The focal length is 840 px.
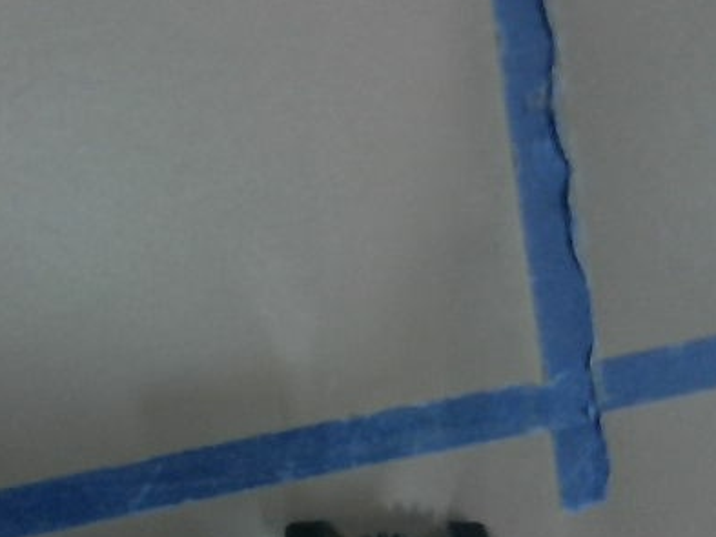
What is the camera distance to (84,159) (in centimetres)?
13.5

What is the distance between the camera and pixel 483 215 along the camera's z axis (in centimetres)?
14.4

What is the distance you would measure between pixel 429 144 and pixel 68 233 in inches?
2.41

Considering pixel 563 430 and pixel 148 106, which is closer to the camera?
pixel 148 106

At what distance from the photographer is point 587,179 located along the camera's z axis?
0.475ft

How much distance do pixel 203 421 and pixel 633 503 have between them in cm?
8.1

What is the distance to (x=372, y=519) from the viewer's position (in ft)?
0.51

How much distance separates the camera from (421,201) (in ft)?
0.47

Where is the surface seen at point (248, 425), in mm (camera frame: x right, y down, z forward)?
(-19, 28, 148)

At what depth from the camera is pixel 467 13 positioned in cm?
13.6

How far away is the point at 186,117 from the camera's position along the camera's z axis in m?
0.14

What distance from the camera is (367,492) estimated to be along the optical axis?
153mm

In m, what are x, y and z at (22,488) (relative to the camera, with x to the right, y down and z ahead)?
(-0.059, 0.039, 0.146)

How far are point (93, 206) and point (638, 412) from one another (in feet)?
0.34

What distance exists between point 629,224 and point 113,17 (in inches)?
3.62

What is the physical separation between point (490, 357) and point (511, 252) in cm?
1.9

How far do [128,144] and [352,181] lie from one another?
3.7 cm

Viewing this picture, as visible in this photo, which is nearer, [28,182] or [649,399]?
[28,182]

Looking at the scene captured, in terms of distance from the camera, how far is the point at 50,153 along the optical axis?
0.13m

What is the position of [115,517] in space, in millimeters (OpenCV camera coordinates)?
(-43, 45, 149)
